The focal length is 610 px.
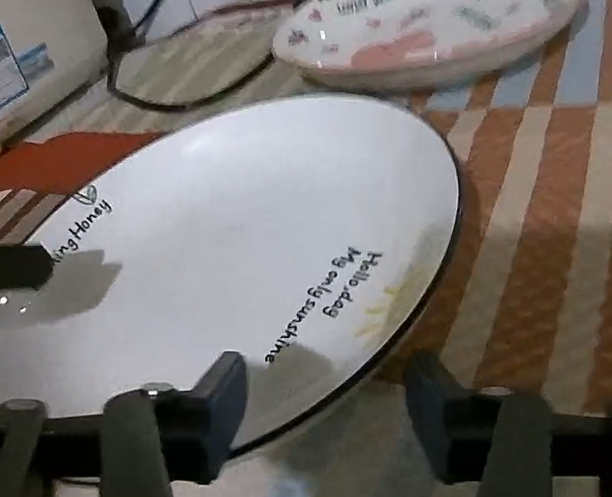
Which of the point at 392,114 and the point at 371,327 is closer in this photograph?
the point at 371,327

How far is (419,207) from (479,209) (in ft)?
0.109

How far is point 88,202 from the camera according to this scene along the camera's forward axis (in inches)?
11.31

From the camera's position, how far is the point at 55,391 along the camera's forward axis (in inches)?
7.81

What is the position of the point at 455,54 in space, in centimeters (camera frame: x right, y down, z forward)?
(7.6, -9.9, 29.8)

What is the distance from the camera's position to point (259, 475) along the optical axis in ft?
0.579

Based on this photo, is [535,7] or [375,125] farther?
[535,7]

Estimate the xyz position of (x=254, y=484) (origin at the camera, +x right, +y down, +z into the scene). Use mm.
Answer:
(-16, 71, 175)

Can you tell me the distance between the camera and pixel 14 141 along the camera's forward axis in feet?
1.712

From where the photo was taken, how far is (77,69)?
21.20 inches

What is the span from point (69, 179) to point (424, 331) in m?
0.295

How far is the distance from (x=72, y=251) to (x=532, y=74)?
24.8 centimetres

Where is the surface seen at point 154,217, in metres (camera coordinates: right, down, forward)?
(-0.071, -0.014, 0.282)

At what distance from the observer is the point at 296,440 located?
18.2 centimetres

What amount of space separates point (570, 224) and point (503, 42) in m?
0.129

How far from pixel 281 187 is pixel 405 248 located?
3.01 inches

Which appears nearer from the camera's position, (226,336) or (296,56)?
(226,336)

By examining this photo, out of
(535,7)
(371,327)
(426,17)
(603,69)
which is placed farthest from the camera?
(426,17)

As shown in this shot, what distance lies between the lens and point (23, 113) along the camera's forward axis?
1.629 ft

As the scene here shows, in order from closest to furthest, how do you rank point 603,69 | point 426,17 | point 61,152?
point 603,69, point 426,17, point 61,152

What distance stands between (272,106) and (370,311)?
0.426 feet

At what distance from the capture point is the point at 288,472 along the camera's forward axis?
0.174 m

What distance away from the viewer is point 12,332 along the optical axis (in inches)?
9.03
